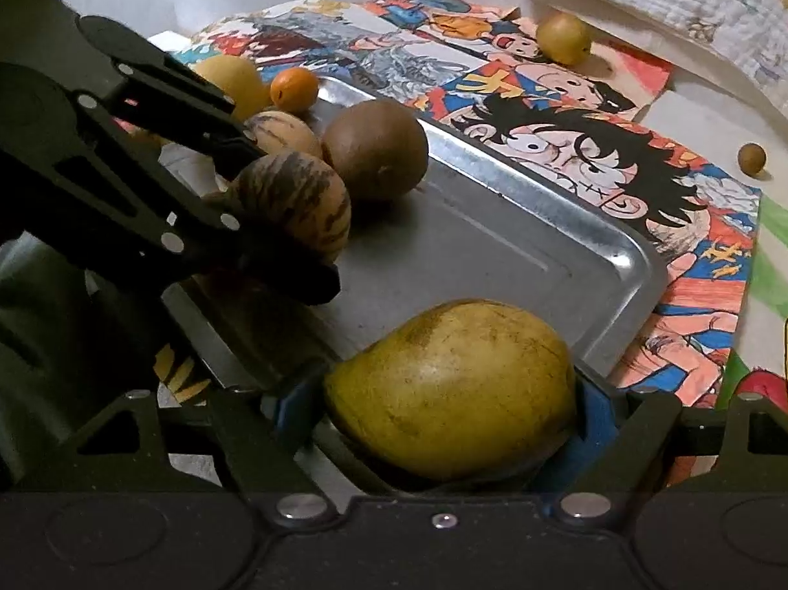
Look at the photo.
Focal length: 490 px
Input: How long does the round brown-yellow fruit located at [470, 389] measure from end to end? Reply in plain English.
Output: It measures roughly 0.060 meters.
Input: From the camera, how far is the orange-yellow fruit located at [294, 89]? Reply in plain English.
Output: 0.306 meters from the camera.
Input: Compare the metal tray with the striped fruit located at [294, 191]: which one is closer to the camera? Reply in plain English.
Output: The nearer one is the striped fruit.
